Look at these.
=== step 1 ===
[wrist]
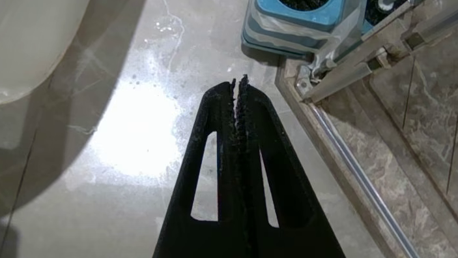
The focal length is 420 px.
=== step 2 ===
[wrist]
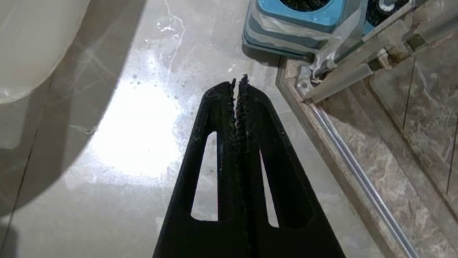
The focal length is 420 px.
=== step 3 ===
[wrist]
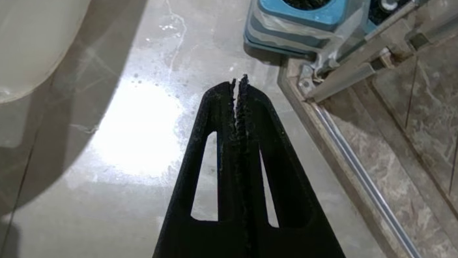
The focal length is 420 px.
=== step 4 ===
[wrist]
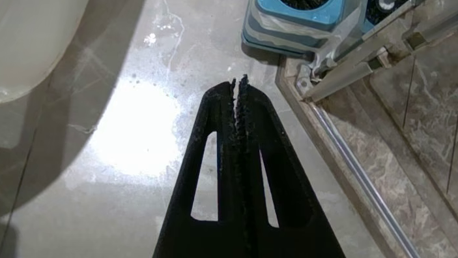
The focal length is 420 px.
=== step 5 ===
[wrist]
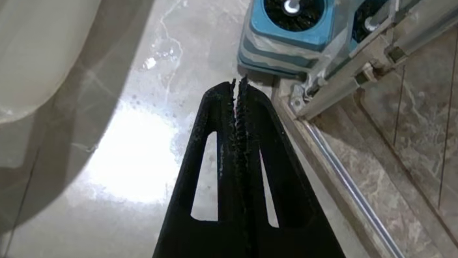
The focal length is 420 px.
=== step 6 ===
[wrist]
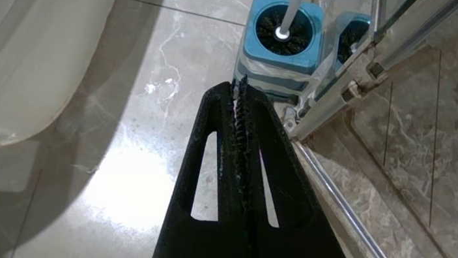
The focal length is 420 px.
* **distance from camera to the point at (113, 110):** 27.1 inches.
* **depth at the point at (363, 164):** 26.8 inches.
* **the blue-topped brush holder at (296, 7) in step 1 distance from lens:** 20.0 inches.
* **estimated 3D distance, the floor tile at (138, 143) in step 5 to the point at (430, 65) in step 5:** 19.4 inches.
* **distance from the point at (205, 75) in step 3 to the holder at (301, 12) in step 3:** 8.1 inches.
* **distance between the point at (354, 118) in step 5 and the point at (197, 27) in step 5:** 11.4 inches.
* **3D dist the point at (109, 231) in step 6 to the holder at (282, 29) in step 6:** 15.5 inches.
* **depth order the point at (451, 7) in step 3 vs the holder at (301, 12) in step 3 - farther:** The holder at (301, 12) in step 3.
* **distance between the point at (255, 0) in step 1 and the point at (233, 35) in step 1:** 6.6 inches.
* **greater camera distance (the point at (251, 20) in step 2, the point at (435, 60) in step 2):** The point at (435, 60) in step 2.
